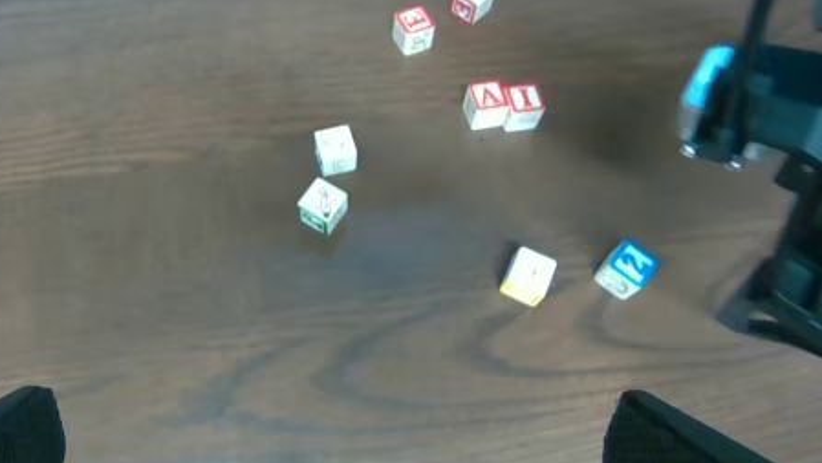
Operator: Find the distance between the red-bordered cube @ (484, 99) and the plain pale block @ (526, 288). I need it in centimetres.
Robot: Approximately 17.3 cm.
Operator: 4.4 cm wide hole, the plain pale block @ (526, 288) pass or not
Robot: Yep.
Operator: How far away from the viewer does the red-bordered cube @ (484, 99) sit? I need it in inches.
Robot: Approximately 20.6 in.
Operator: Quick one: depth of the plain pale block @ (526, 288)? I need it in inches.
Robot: Approximately 17.7 in.
